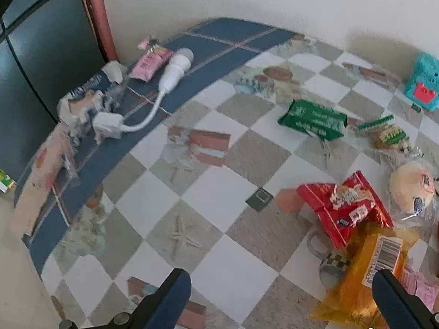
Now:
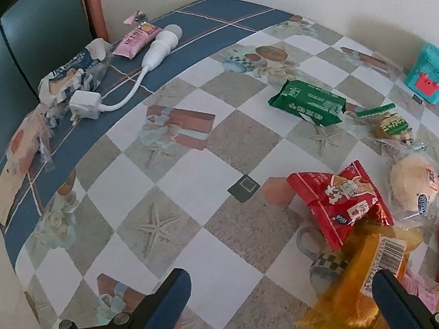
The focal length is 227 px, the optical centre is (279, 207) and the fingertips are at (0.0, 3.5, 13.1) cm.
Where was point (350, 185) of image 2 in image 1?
[351, 192]
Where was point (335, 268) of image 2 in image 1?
[341, 266]
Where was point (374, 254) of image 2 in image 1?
[374, 251]
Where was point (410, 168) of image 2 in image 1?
[406, 174]
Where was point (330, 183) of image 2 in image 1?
[333, 191]
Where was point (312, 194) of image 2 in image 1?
[318, 201]
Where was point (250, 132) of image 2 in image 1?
[262, 150]
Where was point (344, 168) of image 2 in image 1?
[347, 178]
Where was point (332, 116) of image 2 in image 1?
[335, 131]
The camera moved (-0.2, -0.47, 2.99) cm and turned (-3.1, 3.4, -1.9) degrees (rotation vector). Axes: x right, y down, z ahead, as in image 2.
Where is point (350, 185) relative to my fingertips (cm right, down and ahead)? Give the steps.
In image 1: (351, 192)
Lens distortion: small
With the camera's turn undone = (351, 192) rotated by (3.1, -3.4, 1.9) degrees = (337, 182)
Parallax in x = 337 − 350 = -13 px
Pixels from centre = 337 − 279 = 58 px
Depth = (focal length × move right − pixels from centre × move ahead) ÷ parallax = (227 × (-0.2) − 58 × 2.99) ÷ (-13) = (-45.4 − 173.42) ÷ (-13) = -218.82 ÷ (-13) = 16.8 cm
Right of the camera ≈ 5.4 cm
Down from the camera ≈ -1.7 cm
Offset = (right, down, depth) − fingertips = (5.4, -1.7, 16.8) − (0.0, 3.5, 13.1) = (5.4, -5.2, 3.7) cm
Would the fingertips close on that exact spot? no
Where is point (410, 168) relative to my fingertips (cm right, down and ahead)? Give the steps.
In image 1: (406, 174)
Lens distortion: noticeable, but triangulation still works here
With the camera's turn undone = (406, 174) rotated by (3.1, -3.4, 1.9) degrees = (391, 166)
Parallax in x = 391 − 410 = -19 px
Pixels from centre = 391 − 279 = 112 px
Depth = (focal length × move right − pixels from centre × move ahead) ÷ parallax = (227 × (-0.2) − 112 × 2.99) ÷ (-19) = (-45.4 − 334.88) ÷ (-19) = -380.28 ÷ (-19) = 20.0 cm
Right of the camera ≈ 13.2 cm
Down from the camera ≈ -3.9 cm
Offset = (right, down, depth) − fingertips = (13.2, -3.9, 20.0) − (0.0, 3.5, 13.1) = (13.2, -7.4, 6.9) cm
Would the fingertips close on that exact spot? no
